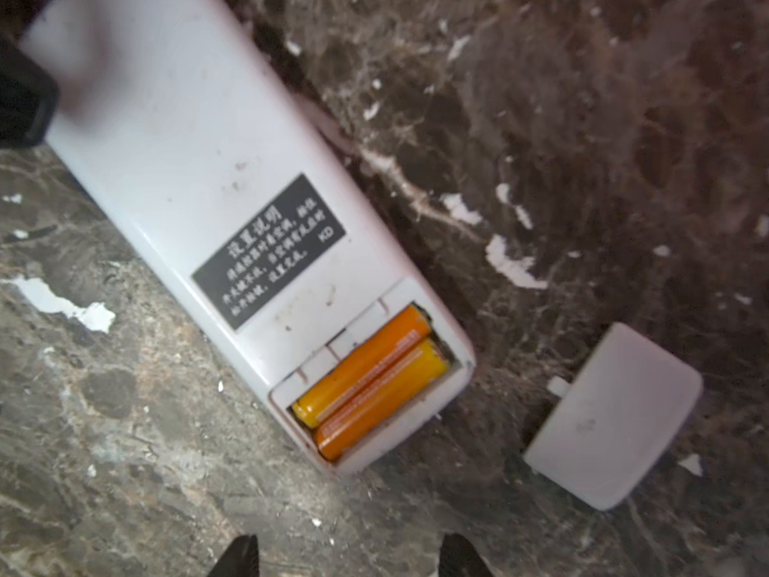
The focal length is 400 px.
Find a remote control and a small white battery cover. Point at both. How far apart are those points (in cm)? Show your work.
Remote control: at (207, 167), depth ≈ 9.6 cm
Small white battery cover: at (613, 414), depth ≈ 11.9 cm
Offset in the image plane ≈ 12.9 cm
Depth offset = 11.9 - 9.6 = 2.3 cm
Total distance = √(offset in the image plane² + depth offset²) = √(12.9² + 2.3²) = 13.1 cm
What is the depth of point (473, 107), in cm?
10.9
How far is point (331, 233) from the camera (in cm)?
9.8
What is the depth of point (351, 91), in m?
0.11
